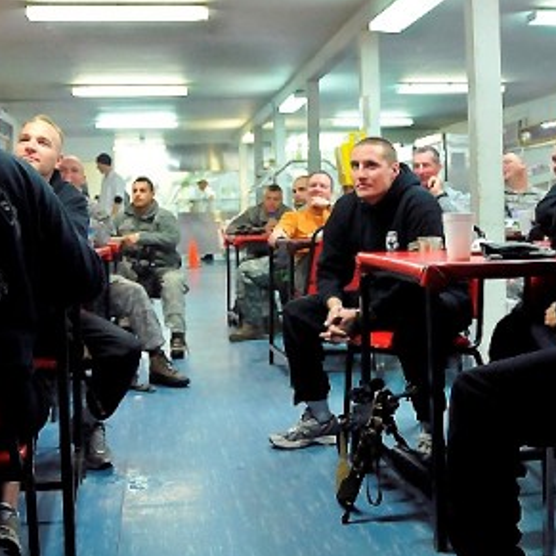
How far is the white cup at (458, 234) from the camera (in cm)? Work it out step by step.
Endpoints: (457, 212), (459, 261)
Real size ≈ 12.7 cm
Apparent size = sqrt((459 - 457)^2 + (261 - 212)^2) = 49 px
Focal length ≈ 830 px
Depth = focal length * real size / apparent size = 830 * 12.7 / 49 = 215.1 cm
